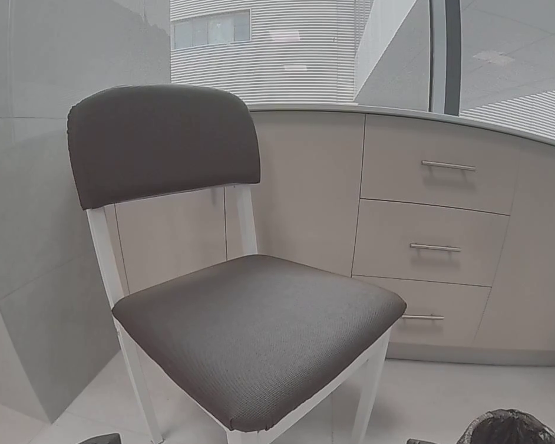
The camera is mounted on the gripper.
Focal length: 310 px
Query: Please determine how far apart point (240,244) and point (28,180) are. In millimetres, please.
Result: 601mm
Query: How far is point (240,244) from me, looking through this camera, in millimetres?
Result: 907mm
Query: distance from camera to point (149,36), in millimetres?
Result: 1135mm
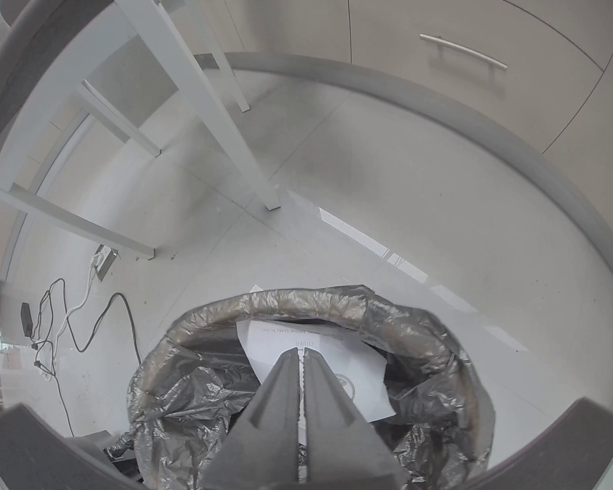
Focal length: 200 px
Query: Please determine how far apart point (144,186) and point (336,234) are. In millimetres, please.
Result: 596mm
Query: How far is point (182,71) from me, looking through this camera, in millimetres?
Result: 132mm
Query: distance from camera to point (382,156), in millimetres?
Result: 411mm
